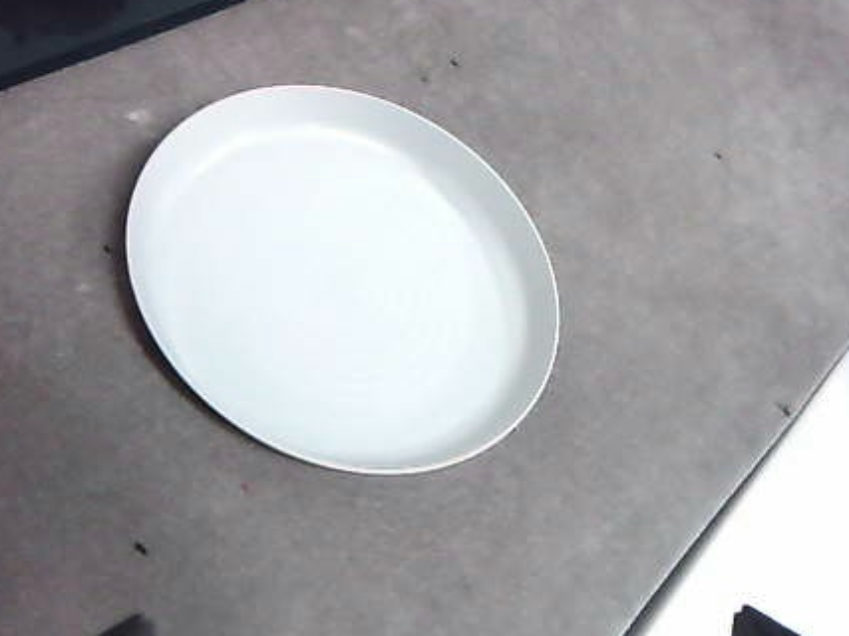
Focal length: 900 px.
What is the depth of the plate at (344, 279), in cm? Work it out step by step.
Physical size: about 18.7 cm
Opposite edges: (140, 179), (546, 381)
Apparent size = sqrt((546 - 140)^2 + (381 - 179)^2) = 453 px
Depth = focal length * physical size / apparent size = 900 * 18.7 / 453 = 37.2 cm
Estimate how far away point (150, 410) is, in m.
0.339
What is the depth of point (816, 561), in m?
0.434
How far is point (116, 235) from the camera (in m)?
0.362
